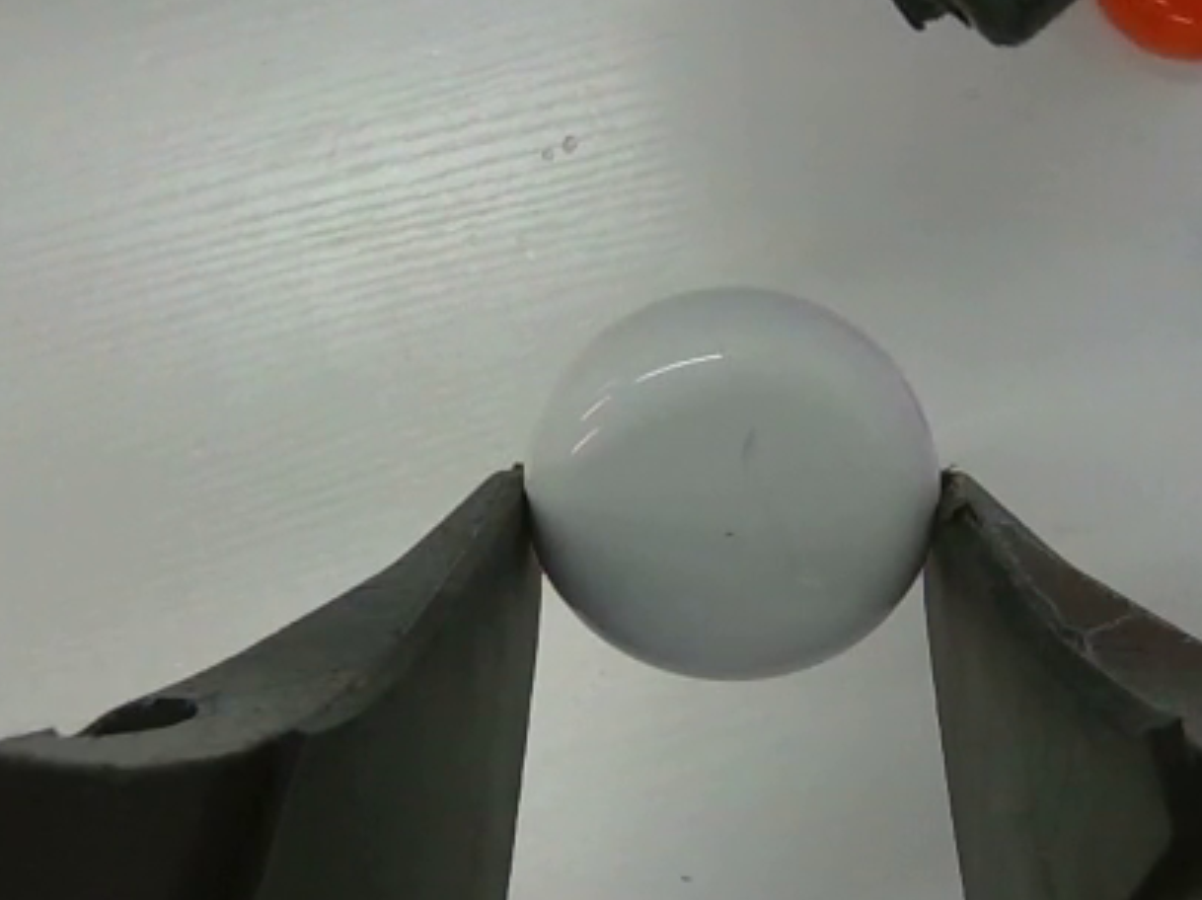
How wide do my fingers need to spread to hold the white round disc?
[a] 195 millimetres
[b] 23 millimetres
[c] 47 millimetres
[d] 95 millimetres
[c] 47 millimetres
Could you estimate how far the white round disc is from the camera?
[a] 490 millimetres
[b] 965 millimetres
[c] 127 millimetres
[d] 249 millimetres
[c] 127 millimetres
